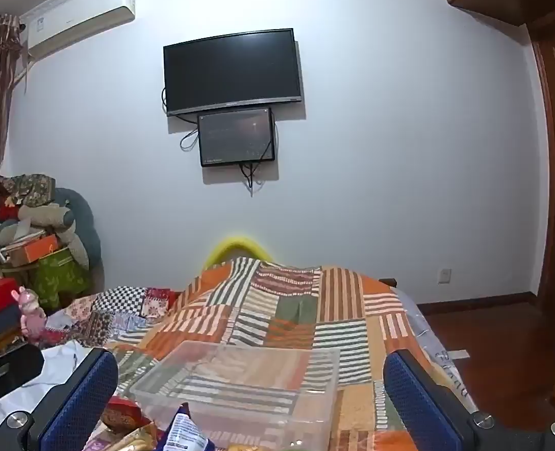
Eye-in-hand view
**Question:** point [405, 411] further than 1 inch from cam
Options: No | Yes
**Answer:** Yes

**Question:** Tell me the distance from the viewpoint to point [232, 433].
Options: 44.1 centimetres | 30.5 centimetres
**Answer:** 30.5 centimetres

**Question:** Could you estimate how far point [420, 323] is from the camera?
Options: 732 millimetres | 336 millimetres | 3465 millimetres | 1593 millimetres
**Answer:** 732 millimetres

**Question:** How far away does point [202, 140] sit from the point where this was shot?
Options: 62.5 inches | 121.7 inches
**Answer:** 62.5 inches

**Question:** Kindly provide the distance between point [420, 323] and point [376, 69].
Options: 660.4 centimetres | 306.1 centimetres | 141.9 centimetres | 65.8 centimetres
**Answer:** 141.9 centimetres

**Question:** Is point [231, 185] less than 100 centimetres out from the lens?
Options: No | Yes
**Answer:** No

